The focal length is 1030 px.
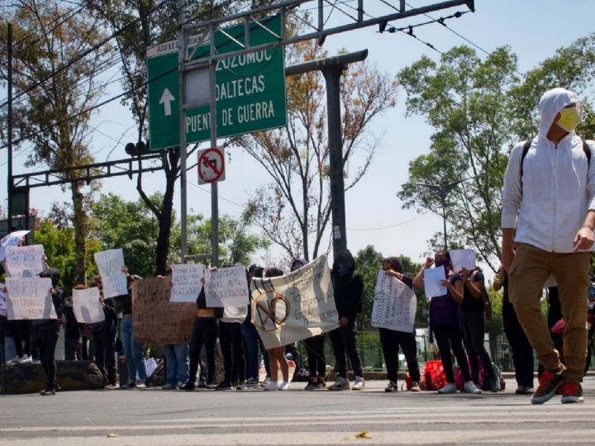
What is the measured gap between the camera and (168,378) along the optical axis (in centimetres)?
1625

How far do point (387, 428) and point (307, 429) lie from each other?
1.52 feet

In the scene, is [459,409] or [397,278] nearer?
[459,409]

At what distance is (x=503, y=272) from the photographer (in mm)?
10709

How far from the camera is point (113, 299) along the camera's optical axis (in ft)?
58.0

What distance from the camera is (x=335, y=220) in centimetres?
1986

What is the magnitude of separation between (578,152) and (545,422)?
2186mm

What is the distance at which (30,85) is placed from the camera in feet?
111

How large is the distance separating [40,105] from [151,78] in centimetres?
1403

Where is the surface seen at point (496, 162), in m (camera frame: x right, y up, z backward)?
(7.99, 2.44, -41.40)

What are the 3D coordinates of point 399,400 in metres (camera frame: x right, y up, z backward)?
(0.97, -1.69, -9.75)

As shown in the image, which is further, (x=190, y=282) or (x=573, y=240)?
(x=190, y=282)

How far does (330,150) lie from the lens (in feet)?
65.8

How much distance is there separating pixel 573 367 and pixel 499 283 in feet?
14.8

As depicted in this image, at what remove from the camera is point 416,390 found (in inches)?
523

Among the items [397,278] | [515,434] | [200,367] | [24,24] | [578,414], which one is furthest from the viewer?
[24,24]

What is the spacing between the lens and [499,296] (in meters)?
78.2

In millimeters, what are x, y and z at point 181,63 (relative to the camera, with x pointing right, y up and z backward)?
(-2215, 3051, -19658)

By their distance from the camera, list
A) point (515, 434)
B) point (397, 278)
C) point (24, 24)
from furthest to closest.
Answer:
point (24, 24) → point (397, 278) → point (515, 434)

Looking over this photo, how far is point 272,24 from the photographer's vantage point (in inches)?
731

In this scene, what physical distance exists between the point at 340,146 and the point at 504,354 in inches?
818

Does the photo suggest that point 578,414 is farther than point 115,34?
No

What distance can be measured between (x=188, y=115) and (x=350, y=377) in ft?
22.4
